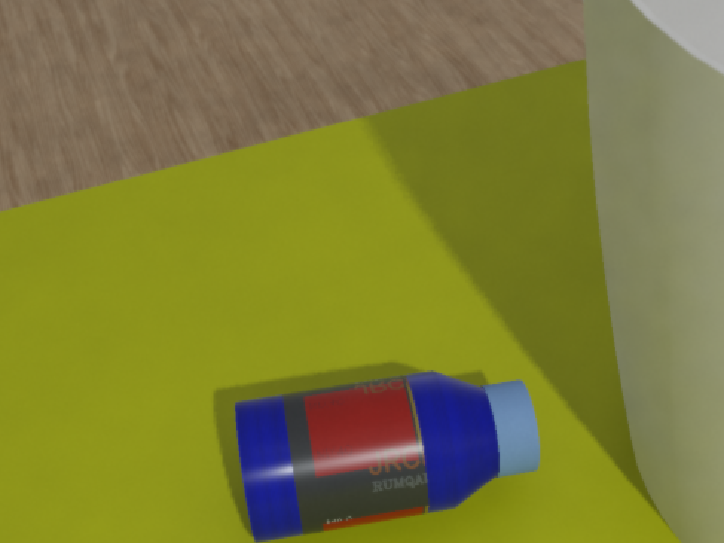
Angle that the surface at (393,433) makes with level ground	27°
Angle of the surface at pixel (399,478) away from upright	27°
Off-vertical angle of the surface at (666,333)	10°
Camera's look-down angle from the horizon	43°
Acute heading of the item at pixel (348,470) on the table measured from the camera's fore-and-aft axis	84°
